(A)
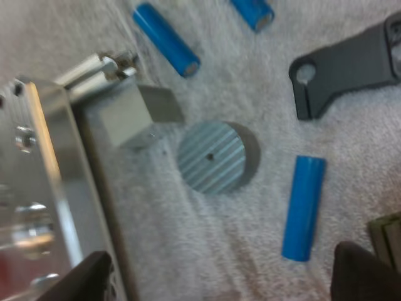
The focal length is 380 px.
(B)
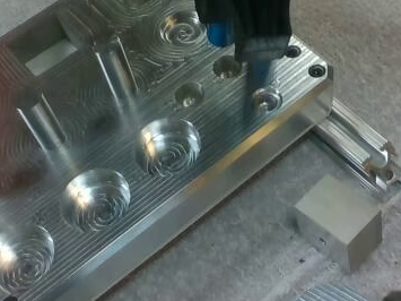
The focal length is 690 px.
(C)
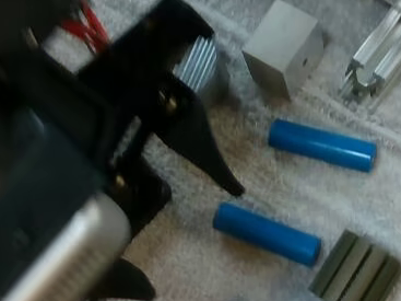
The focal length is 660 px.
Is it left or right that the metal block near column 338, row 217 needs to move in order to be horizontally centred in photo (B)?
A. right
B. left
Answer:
B.
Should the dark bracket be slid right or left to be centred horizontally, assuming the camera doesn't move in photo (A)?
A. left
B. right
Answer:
A.
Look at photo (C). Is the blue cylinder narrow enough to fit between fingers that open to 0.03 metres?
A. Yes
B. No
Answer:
A.
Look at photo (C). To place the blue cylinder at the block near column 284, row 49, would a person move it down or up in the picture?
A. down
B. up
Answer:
B.
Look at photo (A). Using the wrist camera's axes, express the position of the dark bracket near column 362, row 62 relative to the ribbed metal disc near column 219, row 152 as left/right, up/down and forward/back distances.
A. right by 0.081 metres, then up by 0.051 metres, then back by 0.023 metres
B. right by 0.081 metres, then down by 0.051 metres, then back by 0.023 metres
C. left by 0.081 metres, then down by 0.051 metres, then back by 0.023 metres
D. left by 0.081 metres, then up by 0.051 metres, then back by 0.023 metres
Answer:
A.
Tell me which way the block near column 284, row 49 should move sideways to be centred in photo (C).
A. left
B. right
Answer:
A.
